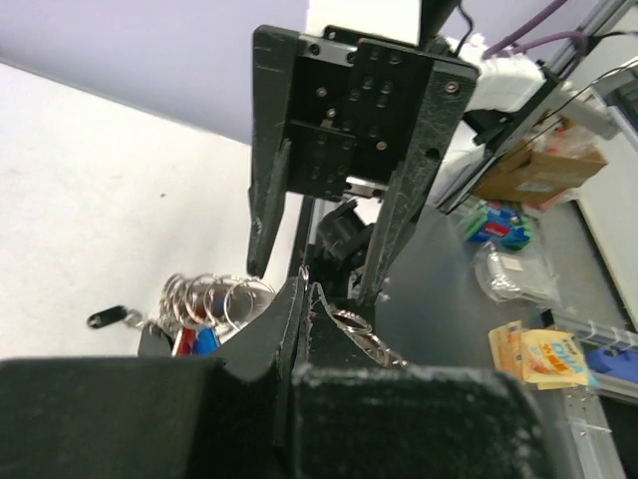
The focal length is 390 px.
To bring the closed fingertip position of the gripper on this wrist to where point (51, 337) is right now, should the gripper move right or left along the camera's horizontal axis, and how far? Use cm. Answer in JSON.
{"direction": "left", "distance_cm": 32.8}

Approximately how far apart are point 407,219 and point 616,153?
3.023 meters

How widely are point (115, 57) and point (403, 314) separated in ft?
2.386

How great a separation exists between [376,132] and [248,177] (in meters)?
0.581

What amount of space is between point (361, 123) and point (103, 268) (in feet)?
1.623

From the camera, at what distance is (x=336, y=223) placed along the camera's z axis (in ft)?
1.902

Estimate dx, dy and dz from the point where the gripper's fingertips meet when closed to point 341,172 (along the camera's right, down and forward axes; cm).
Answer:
(1.8, -5.6, 6.3)

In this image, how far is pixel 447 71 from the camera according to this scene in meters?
0.182

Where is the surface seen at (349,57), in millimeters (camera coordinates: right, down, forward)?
(16, -92, 192)

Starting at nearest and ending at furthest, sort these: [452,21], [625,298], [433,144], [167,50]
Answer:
[433,144], [452,21], [167,50], [625,298]

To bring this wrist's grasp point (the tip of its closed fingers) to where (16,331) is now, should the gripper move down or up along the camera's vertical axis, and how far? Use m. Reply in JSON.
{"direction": "down", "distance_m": 0.091}

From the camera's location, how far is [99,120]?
717 millimetres

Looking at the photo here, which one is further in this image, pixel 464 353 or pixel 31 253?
pixel 464 353

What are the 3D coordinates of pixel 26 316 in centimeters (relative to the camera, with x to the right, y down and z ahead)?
(-36.7, 9.2, 49.0)

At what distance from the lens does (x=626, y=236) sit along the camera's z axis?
232.2 centimetres

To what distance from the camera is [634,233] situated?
2280 millimetres

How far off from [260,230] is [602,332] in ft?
2.878

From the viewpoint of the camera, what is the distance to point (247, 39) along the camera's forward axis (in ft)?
2.282

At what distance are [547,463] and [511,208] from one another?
114.0cm

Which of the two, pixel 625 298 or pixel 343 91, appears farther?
pixel 625 298

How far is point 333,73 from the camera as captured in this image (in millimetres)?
194

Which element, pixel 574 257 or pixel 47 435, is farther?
pixel 574 257

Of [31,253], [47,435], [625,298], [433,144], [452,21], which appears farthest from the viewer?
[625,298]

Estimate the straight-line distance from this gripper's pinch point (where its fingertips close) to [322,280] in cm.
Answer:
51.4

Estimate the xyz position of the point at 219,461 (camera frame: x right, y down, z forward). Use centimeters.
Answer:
(-1.1, 2.4, 4.3)

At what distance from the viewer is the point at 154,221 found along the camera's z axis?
631mm

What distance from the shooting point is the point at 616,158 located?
2483mm
